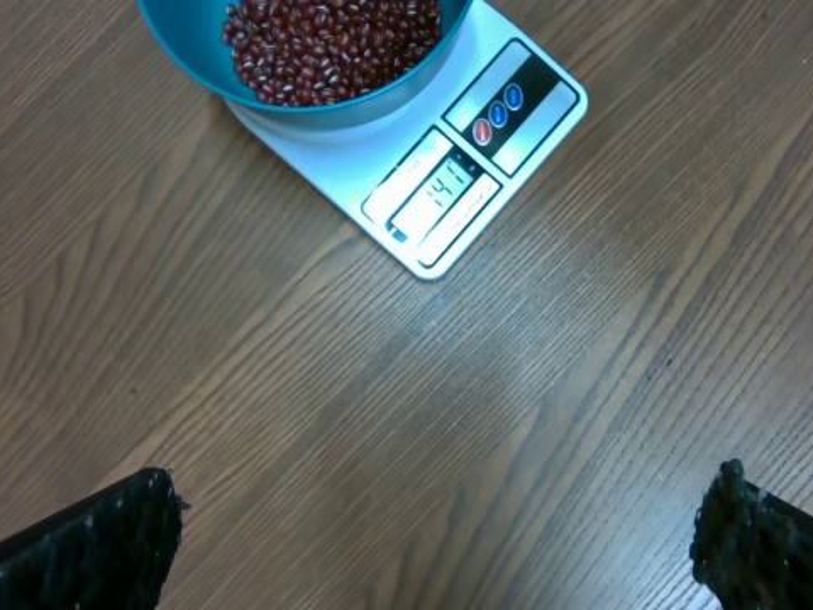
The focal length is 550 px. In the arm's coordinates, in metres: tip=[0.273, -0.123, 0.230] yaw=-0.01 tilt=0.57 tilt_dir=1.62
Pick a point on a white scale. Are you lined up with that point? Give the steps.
White scale: pixel (420, 185)
Spot straight below the gripper: (461, 409)
Offset right in the picture ≈ -0.025 m
Offset up in the picture ≈ 0.131 m
Picture right, in the arm's axes = (cos(yaw), sin(yaw)) = (cos(-0.01), sin(-0.01)) = (1.000, -0.010)
Picture up, in the arm's axes = (-sin(yaw), cos(yaw)) = (0.010, 1.000)
Move = offset right × picture right + offset up × picture up = -0.025 × (1.000, -0.010) + 0.131 × (0.010, 1.000) = (-0.024, 0.131) m
Target = tip + move = (0.273, -0.123) + (-0.024, 0.131) = (0.249, 0.008) m
Distance to move = √((-0.024)² + 0.131²) = 0.133 m
Lined up (within 0.02 m)? 0.133 ≥ 0.02, so no
